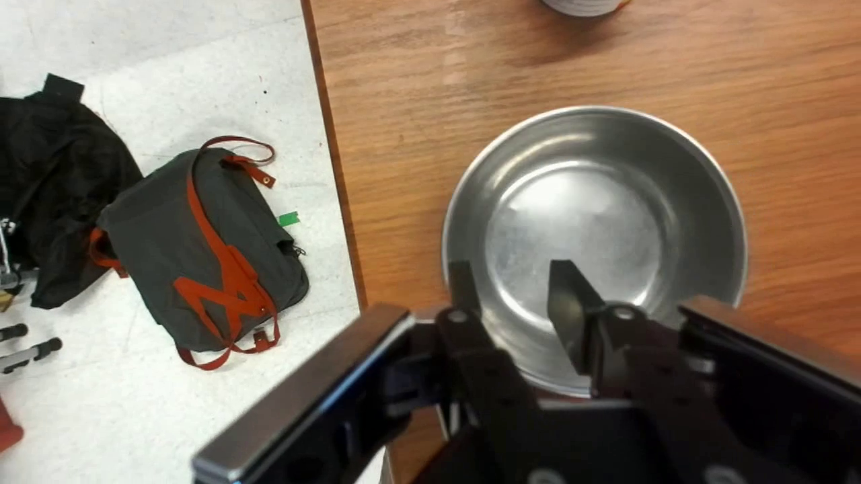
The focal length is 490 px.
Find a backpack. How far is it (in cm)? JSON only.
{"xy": [202, 248], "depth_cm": 92.9}
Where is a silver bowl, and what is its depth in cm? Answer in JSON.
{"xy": [578, 221], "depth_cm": 23.9}
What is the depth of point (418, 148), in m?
0.263
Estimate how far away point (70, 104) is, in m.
1.023
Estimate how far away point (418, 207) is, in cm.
26.6
